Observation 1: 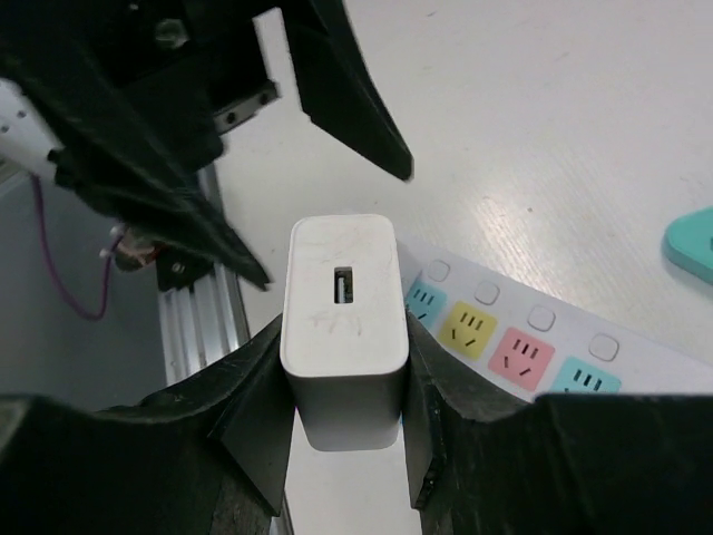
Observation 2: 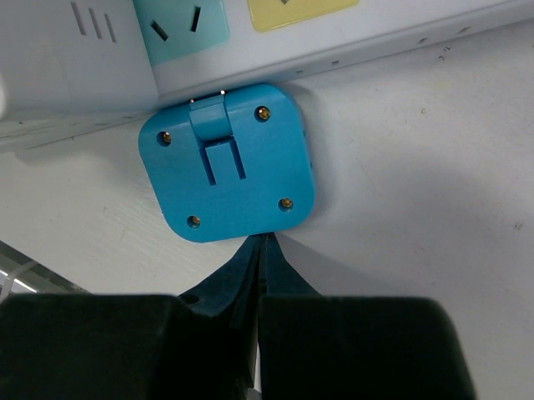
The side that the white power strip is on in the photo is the left.
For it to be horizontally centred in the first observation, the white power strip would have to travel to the left.
